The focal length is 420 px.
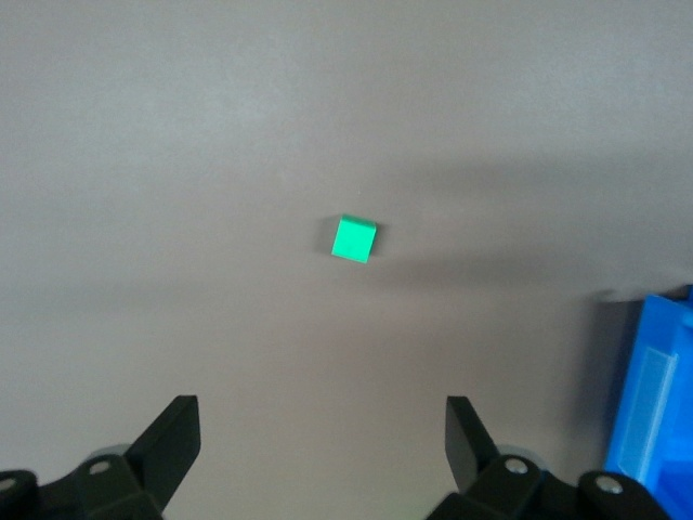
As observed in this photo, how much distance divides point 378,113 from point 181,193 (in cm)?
20.9

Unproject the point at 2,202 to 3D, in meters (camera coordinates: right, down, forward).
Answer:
(-0.355, -0.064, 0.426)

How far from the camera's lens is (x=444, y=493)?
19.99 inches

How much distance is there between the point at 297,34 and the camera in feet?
1.231

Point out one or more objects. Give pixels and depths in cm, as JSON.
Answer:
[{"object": "blue bin", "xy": [655, 412], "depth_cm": 39.3}, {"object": "green cube", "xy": [354, 239], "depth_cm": 39.7}]

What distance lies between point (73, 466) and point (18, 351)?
0.525 ft

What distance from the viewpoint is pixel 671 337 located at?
375mm

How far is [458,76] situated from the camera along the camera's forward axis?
381 mm

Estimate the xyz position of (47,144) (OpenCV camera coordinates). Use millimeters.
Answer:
(-297, -118, 408)

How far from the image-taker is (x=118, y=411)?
49.0 cm

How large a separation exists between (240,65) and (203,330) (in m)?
0.273

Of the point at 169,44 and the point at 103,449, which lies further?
the point at 103,449

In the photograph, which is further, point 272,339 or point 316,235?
point 272,339

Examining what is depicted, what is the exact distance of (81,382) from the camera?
48.1 cm

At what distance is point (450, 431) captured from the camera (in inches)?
5.66

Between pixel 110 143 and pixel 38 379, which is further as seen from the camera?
pixel 38 379

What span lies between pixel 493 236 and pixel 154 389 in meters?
0.411

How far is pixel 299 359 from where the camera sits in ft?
1.522
